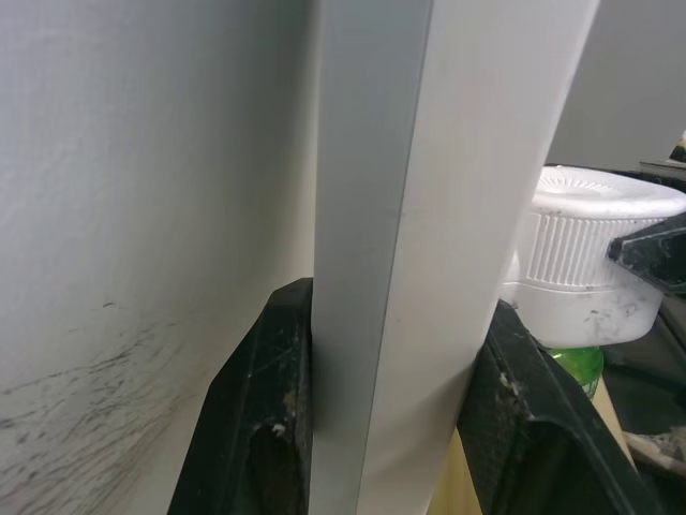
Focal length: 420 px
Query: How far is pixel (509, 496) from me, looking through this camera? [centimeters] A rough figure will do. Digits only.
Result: 6
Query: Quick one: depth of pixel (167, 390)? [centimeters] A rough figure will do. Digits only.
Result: 10
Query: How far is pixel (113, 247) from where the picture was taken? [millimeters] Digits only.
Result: 78
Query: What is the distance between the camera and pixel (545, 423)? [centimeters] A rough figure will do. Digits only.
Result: 6
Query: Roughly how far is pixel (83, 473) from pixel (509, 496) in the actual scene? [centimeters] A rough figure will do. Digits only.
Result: 8
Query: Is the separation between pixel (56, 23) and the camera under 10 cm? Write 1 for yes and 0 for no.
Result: 1
